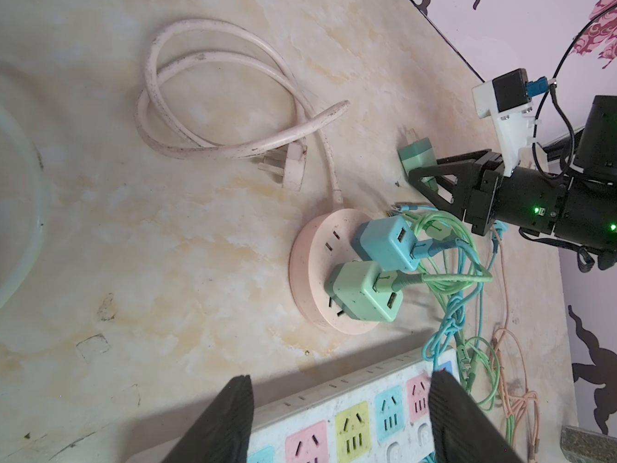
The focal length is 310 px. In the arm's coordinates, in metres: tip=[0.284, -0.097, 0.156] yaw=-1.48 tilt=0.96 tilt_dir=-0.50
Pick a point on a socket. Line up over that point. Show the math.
Socket: pixel (351, 420)
Going straight down, the gripper lands at: (196, 351)
Offset right in the image ≈ 0.111 m
Offset up in the image ≈ -0.051 m
Image right, in the arm's axes = (cos(yaw), sin(yaw)) = (cos(-1.48), sin(-1.48)) = (0.091, -0.996)
Image up, in the arm's axes = (-sin(yaw), cos(yaw)) = (0.996, 0.091)
Move = offset right × image right + offset up × image up = 0.111 × (0.091, -0.996) + (-0.051) × (0.996, 0.091) = (-0.041, -0.115) m
New position = tip + move = (0.284, -0.097) + (-0.041, -0.115) = (0.243, -0.212) m
Length of the move = √((-0.041)² + (-0.115)²) = 0.122 m
Already lined up (within 0.02 m)? 0.122 ≥ 0.02, so no
